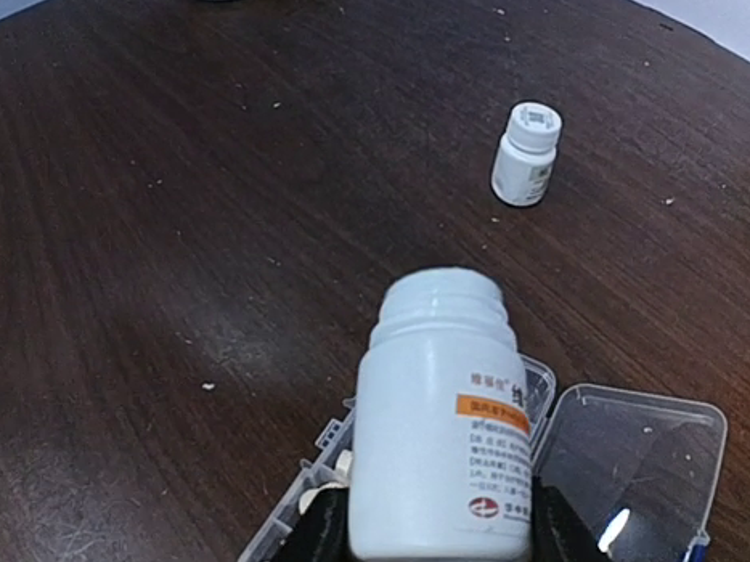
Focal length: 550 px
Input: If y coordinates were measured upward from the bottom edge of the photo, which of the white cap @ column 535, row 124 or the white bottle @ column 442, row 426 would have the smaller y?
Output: The white bottle
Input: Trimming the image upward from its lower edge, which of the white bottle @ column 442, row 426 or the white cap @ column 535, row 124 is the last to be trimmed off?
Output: The white cap
